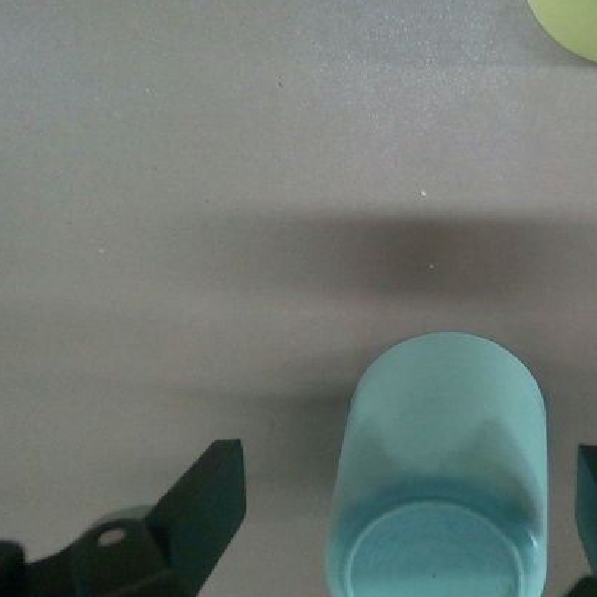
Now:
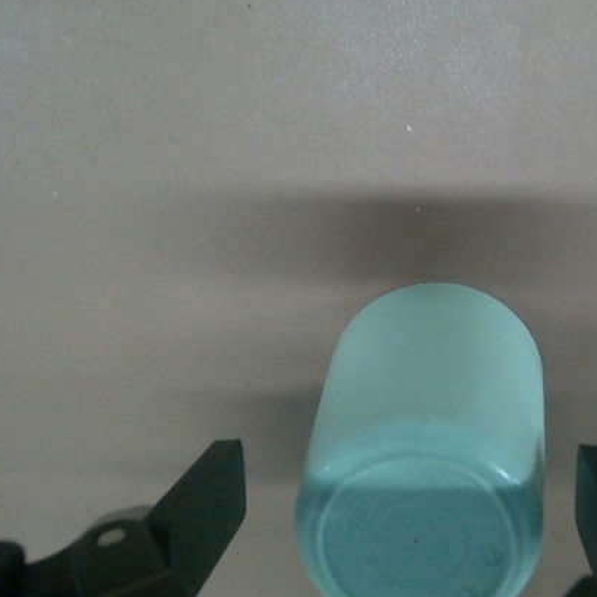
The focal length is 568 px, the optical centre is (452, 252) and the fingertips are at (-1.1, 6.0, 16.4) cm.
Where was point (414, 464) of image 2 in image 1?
[431, 509]
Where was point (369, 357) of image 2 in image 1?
[387, 407]
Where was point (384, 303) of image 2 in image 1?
[399, 352]
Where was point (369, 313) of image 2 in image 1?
[386, 361]
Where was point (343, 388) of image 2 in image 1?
[364, 436]
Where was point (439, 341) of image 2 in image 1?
[452, 392]
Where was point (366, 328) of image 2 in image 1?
[383, 376]
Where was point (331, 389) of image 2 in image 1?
[352, 435]
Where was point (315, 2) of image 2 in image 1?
[339, 81]
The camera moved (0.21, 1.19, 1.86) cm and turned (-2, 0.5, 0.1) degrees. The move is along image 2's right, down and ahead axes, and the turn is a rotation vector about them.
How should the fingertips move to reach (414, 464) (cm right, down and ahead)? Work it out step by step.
Same point in image 1: (431, 509)
Lens distortion: small
Corrected for the turn = (431, 509) rotated by (2, -0.5, -0.1) degrees = (427, 486)
Shift in y = 486 - 464 = 22 px
Pixels from centre = 486 - 252 = 234 px
Depth = (focal length * move down - pixels from centre * move ahead) / shift = (568 * 1.19 - 234 * 1.86) / 22 = (675.92 - 435.24) / 22 = 240.68 / 22 = 10.9 cm
Right of the camera = (x - centre x) * depth / focal length = (414 - 452) * 10.9 / 568 = -0.7 cm
Down from the camera = (y - centre y) * depth / focal length = (464 - 252) * 10.9 / 568 = 4.1 cm
From the fingertips = (right, down, depth) - fingertips = (-0.7, 4.1, 10.9) - (-1.1, 6.0, 16.4) = (0.4, -1.9, -5.5) cm
Would closing now pinch that exact spot? no
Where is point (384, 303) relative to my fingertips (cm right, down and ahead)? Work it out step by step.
Same point in image 1: (399, 352)
Lens distortion: small
Corrected for the turn = (399, 352) rotated by (2, -0.5, -0.1) degrees = (394, 332)
Shift in y = 332 - 303 = 29 px
Pixels from centre = 332 - 252 = 80 px
Depth = (focal length * move down - pixels from centre * move ahead) / shift = (568 * 1.19 - 80 * 1.86) / 29 = (675.92 - 148.8) / 29 = 527.12 / 29 = 18.2 cm
Right of the camera = (x - centre x) * depth / focal length = (384 - 452) * 18.2 / 568 = -2.2 cm
Down from the camera = (y - centre y) * depth / focal length = (303 - 252) * 18.2 / 568 = 1.6 cm
From the fingertips = (right, down, depth) - fingertips = (-2.2, 1.6, 18.2) - (-1.1, 6.0, 16.4) = (-1.1, -4.4, 1.8) cm
Would closing now pinch that exact spot? no
